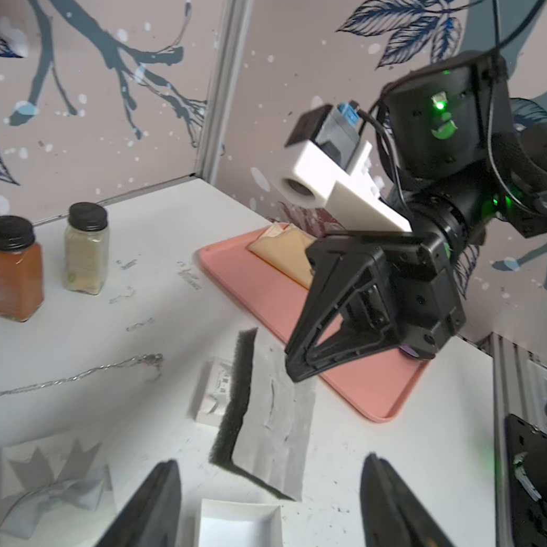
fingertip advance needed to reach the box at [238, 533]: 121 mm
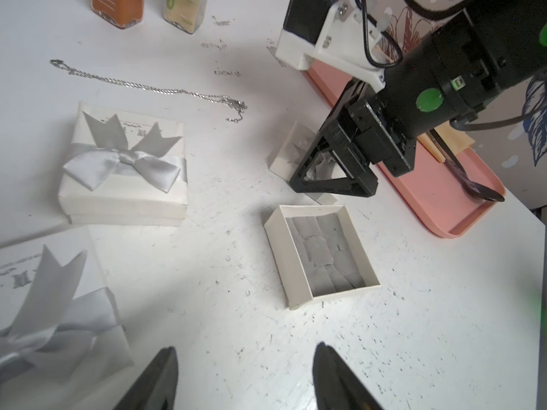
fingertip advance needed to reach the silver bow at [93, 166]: 82 mm
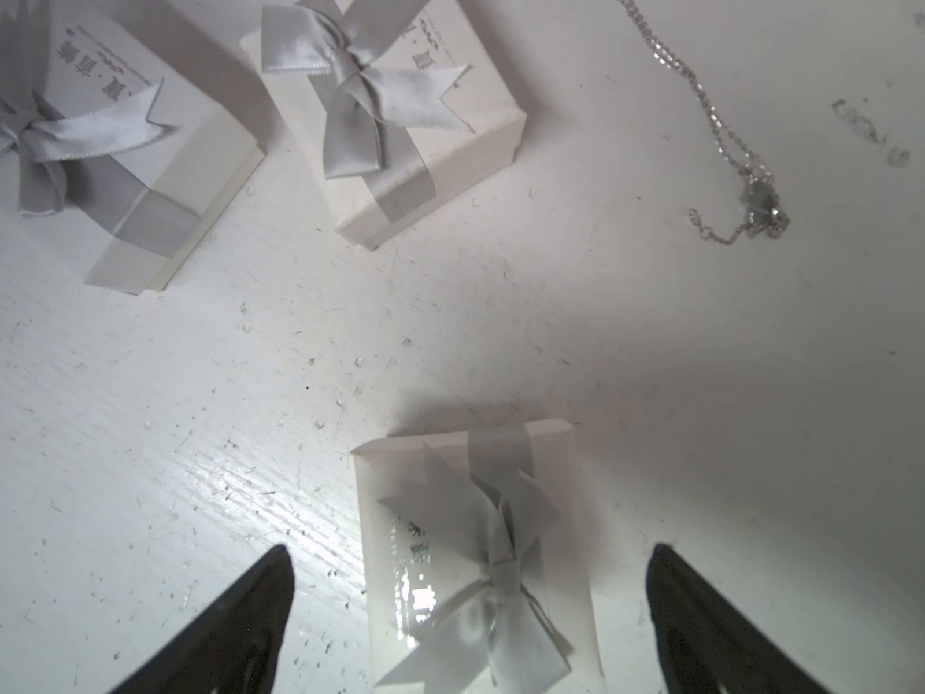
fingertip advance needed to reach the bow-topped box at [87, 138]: 80 mm
